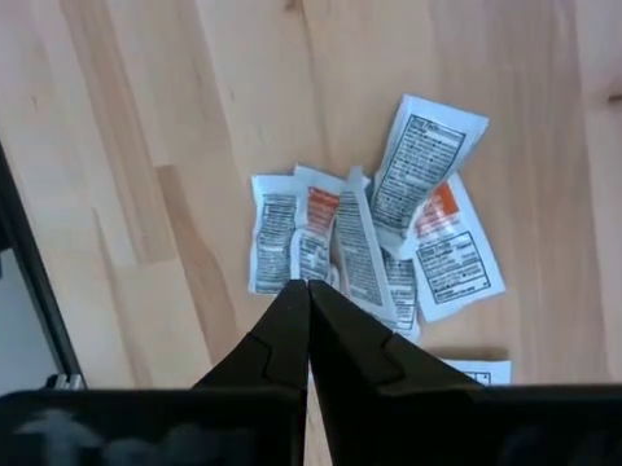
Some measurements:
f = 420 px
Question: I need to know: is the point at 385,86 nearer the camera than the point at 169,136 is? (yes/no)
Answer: yes

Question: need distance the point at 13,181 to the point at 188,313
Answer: ~0.129 m

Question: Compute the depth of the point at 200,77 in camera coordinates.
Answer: ~0.184 m

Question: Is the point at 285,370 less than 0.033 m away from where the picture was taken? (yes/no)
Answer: no

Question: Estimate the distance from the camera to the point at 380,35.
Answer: ~0.161 m

